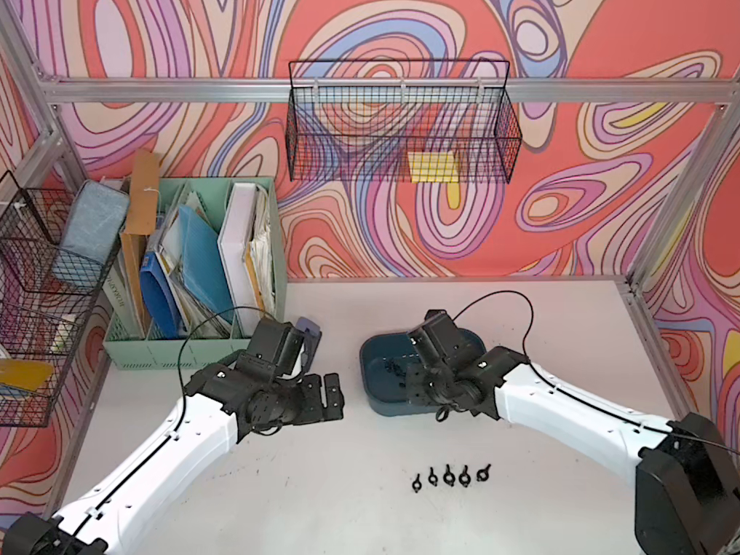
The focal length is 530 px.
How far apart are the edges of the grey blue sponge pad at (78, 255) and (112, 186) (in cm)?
11.9
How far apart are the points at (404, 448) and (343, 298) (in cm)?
41.3
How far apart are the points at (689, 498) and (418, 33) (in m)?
0.78
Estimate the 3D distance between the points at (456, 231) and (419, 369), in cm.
47.1
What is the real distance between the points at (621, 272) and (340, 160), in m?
0.73
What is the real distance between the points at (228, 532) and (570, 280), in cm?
94.0
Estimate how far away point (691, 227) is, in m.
1.08
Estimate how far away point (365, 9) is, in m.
0.84
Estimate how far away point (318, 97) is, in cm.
90.1
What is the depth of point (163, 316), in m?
1.02
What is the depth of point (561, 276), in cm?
127.5
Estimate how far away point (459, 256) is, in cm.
122.3
